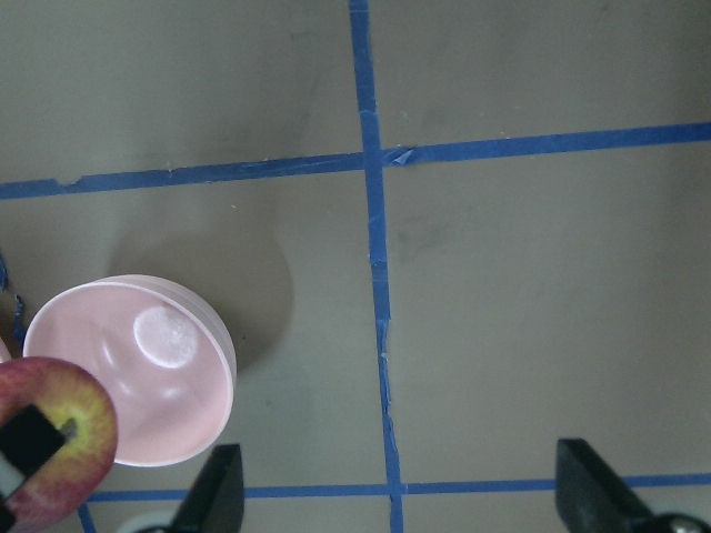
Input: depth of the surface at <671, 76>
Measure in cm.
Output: 26.3 cm
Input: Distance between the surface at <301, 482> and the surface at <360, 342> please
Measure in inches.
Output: 4.9 in
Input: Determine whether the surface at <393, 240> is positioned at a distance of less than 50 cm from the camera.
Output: yes
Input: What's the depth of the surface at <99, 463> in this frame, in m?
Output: 0.224 m
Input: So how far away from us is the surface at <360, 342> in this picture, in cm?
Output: 32.8 cm
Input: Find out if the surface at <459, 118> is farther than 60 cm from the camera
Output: no
